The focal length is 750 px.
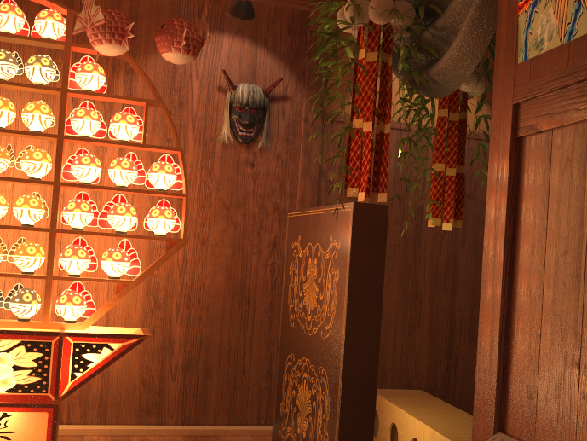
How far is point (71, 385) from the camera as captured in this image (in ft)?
11.3

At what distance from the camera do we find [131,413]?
13.9ft

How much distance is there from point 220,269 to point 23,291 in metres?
1.18

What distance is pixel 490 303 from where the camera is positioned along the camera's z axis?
220 centimetres

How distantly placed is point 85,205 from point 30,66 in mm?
683

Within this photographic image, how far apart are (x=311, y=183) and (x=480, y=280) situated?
4.21 ft

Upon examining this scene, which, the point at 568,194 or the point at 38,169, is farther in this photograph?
the point at 38,169

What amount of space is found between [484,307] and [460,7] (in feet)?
3.73

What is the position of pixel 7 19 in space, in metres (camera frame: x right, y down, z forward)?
(-1.31, -0.92, 3.55)

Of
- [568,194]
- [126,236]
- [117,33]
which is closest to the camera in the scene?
[568,194]

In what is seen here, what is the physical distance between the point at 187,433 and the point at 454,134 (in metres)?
2.19

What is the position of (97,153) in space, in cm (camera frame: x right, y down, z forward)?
(-108, -37, 424)

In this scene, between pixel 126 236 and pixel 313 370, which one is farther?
pixel 126 236

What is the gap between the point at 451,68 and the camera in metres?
2.76

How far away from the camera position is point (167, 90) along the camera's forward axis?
4.35 m

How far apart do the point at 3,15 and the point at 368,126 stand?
1.80 m

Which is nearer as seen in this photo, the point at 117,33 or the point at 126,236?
the point at 117,33

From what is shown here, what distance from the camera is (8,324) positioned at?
11.5 feet

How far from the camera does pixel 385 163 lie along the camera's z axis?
9.99ft

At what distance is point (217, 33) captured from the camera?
444 cm

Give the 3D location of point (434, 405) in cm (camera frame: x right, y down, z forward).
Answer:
(72, 94, 377)

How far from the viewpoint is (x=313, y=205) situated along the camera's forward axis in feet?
14.9

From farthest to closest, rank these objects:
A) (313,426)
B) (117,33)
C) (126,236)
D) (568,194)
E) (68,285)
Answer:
1. (68,285)
2. (126,236)
3. (117,33)
4. (313,426)
5. (568,194)
